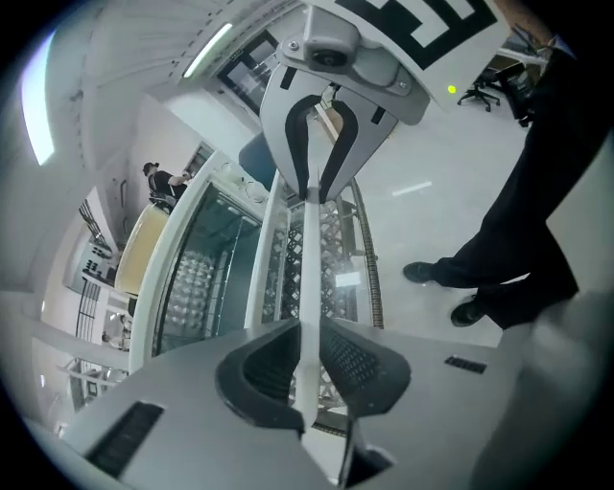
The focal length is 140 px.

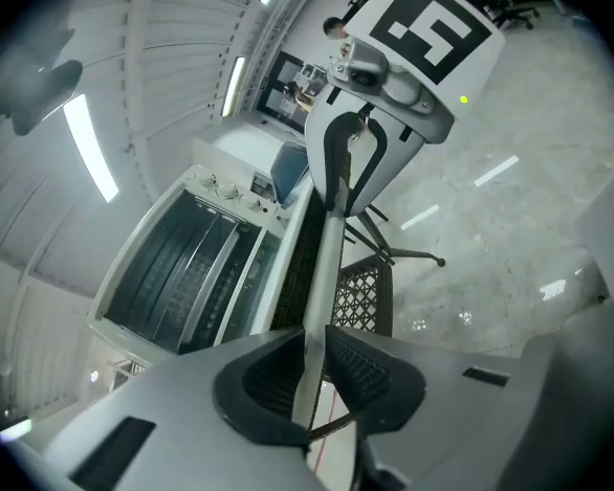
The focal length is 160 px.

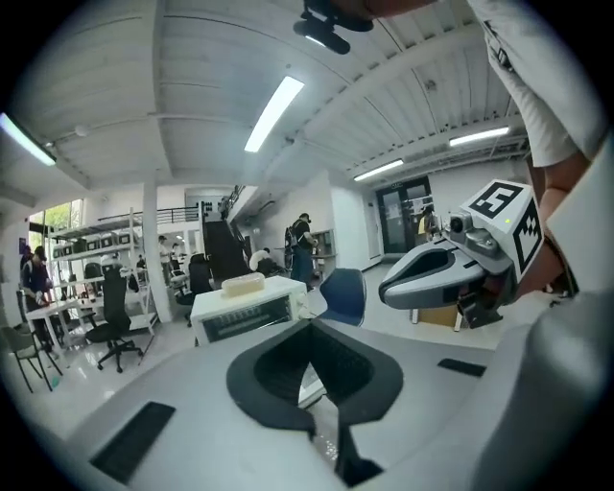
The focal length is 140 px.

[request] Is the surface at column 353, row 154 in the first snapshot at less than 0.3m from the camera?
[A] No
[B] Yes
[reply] [B]
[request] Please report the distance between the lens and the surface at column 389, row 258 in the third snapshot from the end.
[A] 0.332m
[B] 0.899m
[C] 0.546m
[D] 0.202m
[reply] [B]
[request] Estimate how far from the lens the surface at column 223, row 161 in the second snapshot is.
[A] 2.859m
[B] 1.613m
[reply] [A]
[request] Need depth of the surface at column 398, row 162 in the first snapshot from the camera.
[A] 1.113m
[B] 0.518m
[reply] [A]
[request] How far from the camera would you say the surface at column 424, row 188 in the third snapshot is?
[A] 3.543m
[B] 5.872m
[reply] [A]
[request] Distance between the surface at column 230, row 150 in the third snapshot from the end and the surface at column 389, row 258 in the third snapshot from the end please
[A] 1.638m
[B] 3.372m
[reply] [B]
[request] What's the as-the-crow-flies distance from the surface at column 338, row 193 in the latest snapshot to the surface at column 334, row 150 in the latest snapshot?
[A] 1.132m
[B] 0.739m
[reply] [A]
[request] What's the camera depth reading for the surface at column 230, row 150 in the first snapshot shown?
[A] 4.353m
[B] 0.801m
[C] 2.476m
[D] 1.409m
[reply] [C]
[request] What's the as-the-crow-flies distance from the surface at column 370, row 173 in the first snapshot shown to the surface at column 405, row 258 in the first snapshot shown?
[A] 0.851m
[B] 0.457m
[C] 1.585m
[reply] [A]
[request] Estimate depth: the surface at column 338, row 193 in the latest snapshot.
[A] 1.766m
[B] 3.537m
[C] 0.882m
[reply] [B]
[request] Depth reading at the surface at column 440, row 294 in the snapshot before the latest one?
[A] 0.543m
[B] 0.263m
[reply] [A]
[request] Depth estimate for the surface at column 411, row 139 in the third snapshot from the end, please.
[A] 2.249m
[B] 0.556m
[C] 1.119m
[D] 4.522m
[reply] [C]
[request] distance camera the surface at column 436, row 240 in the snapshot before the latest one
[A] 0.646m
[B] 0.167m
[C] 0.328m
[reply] [A]
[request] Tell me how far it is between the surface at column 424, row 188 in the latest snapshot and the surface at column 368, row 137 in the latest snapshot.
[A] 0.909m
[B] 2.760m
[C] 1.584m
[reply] [B]
